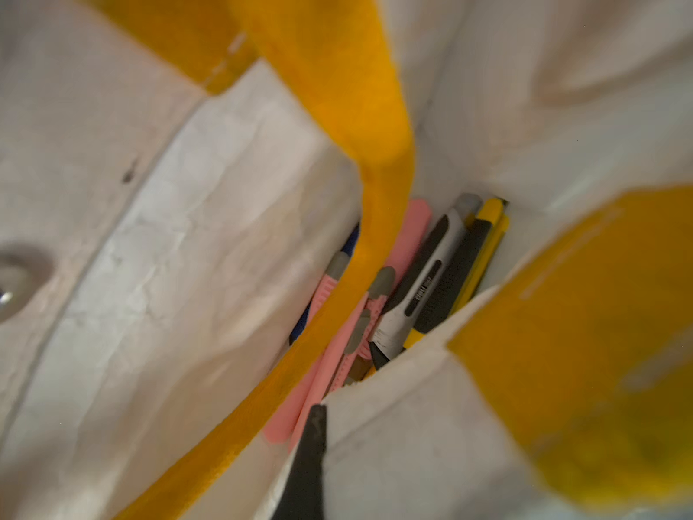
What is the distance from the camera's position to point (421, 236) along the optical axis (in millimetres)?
222

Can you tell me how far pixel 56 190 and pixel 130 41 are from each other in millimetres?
26

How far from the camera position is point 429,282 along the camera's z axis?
216 millimetres

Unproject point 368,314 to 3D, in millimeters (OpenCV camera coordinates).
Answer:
(15, 37, 214)

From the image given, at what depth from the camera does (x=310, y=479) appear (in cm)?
5.9

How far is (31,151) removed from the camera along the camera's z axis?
1.58 inches

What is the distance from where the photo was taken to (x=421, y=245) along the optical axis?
0.221 meters

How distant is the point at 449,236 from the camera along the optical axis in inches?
8.50

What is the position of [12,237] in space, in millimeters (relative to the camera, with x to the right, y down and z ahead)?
(-53, -3, 42)

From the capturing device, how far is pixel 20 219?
4.2 cm

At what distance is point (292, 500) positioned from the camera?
0.187ft
